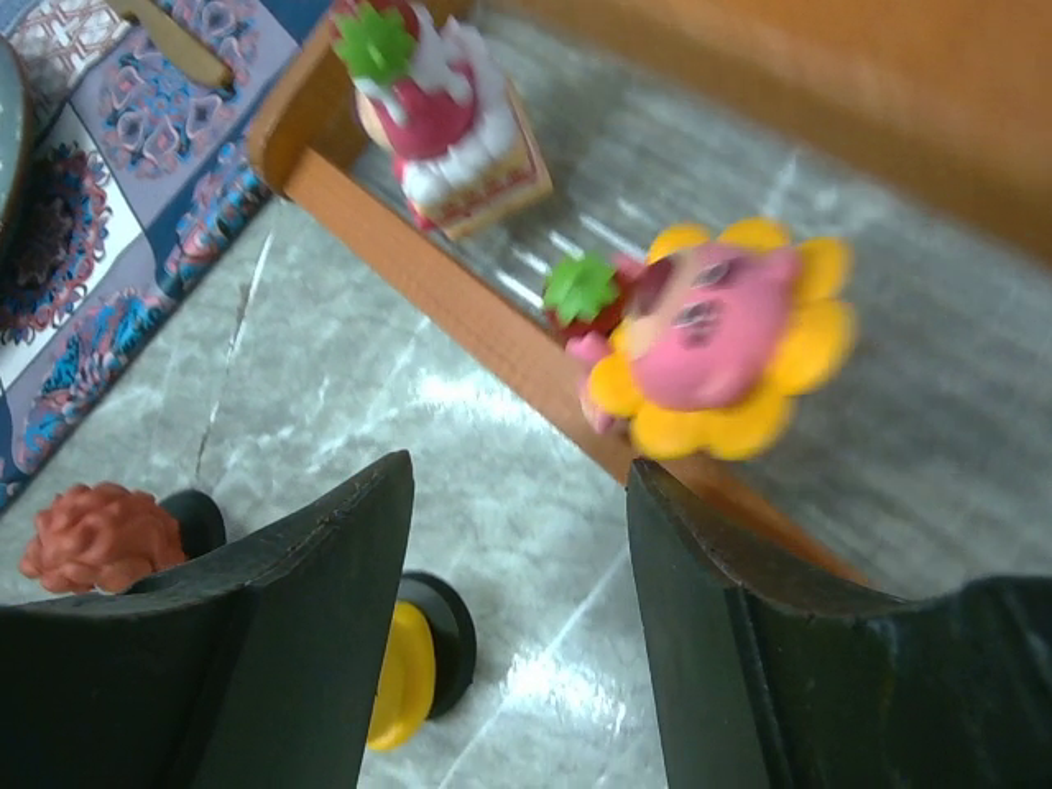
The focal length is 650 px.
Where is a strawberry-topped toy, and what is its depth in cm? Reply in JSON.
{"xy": [436, 102], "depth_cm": 16.4}
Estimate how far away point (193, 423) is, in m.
0.272
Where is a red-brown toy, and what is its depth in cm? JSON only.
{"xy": [107, 535], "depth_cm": 21.0}
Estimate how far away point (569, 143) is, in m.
0.225
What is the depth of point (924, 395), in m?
0.169
